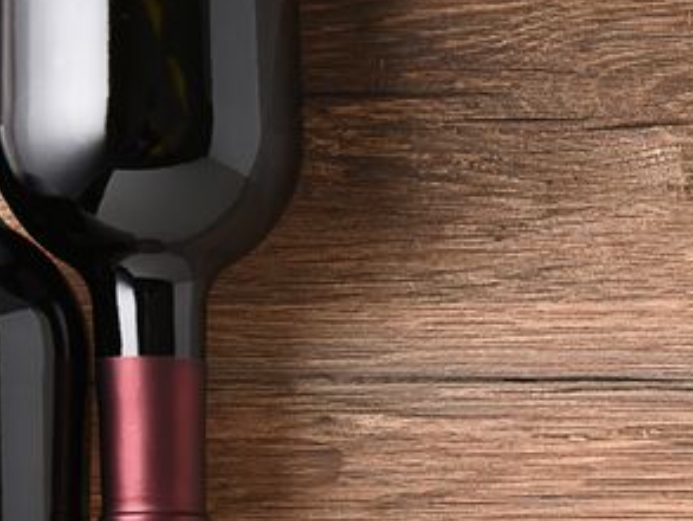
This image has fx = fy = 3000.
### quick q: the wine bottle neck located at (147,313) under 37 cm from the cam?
No.

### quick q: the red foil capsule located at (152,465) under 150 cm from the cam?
Yes.

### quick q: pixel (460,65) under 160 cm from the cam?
Yes.

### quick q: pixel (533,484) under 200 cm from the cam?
Yes.

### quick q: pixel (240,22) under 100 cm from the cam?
Yes.

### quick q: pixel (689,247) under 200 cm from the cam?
Yes.

